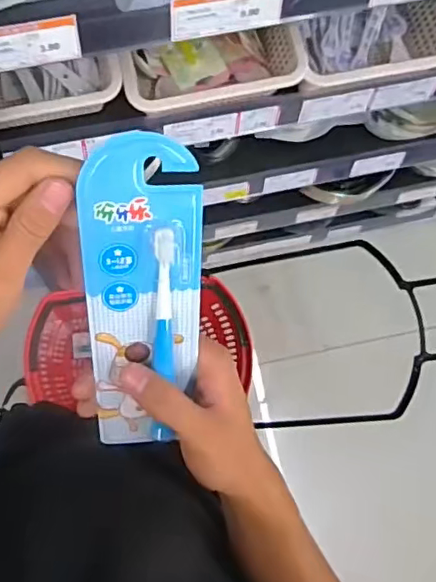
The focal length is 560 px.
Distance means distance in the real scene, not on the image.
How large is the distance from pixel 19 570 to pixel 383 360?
137.4 cm

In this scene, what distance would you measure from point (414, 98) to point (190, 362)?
555mm

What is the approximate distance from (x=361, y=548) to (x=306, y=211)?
159.2 centimetres

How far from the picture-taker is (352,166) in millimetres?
1007

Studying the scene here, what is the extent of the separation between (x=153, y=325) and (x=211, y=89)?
383 mm

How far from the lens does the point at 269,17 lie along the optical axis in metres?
0.477

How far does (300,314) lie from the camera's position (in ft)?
5.398

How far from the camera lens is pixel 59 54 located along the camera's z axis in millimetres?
439

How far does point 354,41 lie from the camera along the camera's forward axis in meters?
0.677

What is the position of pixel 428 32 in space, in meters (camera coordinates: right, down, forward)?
(0.241, -0.309, 0.687)

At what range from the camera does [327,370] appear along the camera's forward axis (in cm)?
165.7

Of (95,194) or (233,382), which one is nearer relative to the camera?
(95,194)

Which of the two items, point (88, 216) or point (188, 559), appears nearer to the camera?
point (88, 216)

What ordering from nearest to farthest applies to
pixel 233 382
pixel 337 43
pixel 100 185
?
pixel 100 185
pixel 233 382
pixel 337 43

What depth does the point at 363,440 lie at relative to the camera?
2261mm

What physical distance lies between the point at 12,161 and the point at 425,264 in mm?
1778

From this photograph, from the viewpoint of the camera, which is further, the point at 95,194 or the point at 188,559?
the point at 188,559

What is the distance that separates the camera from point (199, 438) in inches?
13.58

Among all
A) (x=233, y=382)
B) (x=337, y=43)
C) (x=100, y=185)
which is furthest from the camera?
(x=337, y=43)

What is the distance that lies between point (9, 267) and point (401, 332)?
1375 millimetres

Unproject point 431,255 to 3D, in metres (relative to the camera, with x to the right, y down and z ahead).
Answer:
(0.647, -0.122, 1.864)

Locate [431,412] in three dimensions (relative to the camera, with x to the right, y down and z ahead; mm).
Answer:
(717, 409, 2104)

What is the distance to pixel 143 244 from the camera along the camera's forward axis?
295 mm
